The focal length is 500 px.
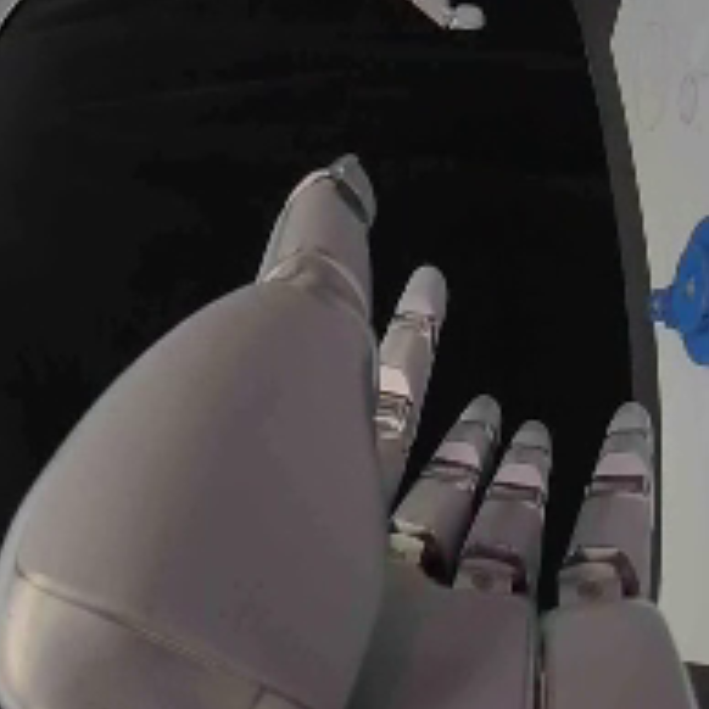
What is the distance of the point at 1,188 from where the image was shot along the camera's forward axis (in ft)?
2.53

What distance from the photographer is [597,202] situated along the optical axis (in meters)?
0.57

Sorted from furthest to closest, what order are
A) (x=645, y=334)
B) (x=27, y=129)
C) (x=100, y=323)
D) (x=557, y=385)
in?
1. (x=27, y=129)
2. (x=100, y=323)
3. (x=557, y=385)
4. (x=645, y=334)

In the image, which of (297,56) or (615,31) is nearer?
(615,31)

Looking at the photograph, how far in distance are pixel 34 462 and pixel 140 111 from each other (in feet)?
1.60

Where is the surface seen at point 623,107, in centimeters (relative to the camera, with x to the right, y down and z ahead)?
(22.2, -14.8, 35.3)

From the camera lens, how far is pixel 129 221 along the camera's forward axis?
668 millimetres

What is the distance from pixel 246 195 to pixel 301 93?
156mm

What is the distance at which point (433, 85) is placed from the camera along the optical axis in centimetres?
62.1

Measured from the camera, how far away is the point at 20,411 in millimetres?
609

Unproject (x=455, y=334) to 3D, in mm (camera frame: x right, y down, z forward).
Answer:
(101, -15, 503)

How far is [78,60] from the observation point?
2.779 feet

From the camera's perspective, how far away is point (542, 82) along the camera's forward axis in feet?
2.00

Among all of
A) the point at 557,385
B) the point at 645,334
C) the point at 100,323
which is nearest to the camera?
the point at 645,334

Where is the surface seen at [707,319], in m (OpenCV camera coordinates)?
(0.171, -0.007, 0.211)

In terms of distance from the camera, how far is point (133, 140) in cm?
72.4

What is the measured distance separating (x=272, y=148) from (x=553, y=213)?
0.37 meters

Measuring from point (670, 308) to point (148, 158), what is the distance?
2.331 ft

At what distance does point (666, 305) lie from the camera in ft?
0.80

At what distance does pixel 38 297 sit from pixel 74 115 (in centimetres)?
31.9

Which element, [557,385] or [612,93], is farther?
[557,385]

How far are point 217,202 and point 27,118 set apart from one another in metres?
0.56

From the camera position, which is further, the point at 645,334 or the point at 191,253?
the point at 191,253
